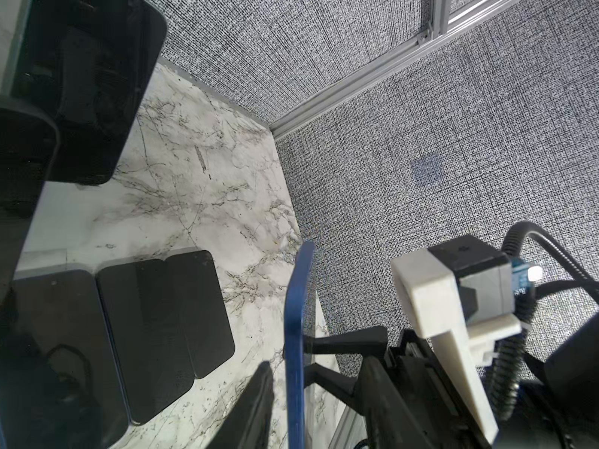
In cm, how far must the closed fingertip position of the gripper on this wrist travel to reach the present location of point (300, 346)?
1.1

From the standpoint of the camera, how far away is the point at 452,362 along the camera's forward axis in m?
0.116

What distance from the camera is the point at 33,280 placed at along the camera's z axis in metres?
0.217

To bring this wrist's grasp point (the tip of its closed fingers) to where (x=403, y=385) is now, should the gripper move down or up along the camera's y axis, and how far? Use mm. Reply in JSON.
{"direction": "down", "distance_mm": 42}

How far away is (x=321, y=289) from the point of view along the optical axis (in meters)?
0.726

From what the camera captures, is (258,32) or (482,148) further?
(482,148)

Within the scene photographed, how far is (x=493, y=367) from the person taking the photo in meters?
0.118

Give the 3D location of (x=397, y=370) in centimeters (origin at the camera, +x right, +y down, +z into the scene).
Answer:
(6.6, 9.2, 16.2)

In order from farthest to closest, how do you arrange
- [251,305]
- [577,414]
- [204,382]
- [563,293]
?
[563,293], [251,305], [204,382], [577,414]

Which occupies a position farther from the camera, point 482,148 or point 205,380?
point 482,148

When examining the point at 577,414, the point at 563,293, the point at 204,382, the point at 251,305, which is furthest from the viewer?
the point at 563,293

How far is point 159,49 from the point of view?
208 mm

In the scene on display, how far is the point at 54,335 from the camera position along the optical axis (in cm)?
21.6

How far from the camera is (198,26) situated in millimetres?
446

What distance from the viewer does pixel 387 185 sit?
0.644 meters

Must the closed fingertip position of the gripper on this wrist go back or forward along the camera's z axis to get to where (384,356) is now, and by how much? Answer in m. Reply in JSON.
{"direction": "forward", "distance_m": 0.074}

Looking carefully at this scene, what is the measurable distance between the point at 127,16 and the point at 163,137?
0.724 feet

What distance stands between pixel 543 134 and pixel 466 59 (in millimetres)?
229

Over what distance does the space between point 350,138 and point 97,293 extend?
2.032ft

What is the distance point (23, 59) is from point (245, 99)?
1.665 feet

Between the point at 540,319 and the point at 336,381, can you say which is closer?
the point at 336,381

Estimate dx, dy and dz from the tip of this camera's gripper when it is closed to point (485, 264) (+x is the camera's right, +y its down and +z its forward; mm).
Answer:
(73, -37, 8)

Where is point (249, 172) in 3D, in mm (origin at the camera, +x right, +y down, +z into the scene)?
(-105, -104, 558)

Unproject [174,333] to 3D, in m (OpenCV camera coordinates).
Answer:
(-0.143, 0.119, 0.298)

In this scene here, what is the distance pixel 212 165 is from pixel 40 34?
0.299 meters

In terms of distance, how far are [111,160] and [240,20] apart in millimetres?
365

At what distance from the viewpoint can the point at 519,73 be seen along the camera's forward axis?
52.2 cm
